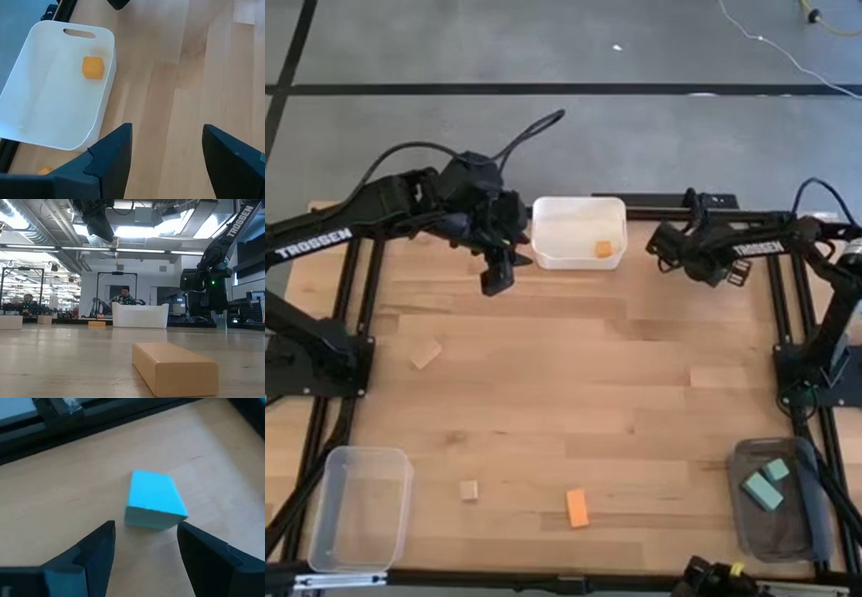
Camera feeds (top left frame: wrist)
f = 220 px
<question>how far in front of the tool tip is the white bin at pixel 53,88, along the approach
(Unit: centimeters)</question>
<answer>Something like 28.9 cm.</answer>
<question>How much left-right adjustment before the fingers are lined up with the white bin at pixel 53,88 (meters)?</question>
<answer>Something like 0.190 m to the left.</answer>
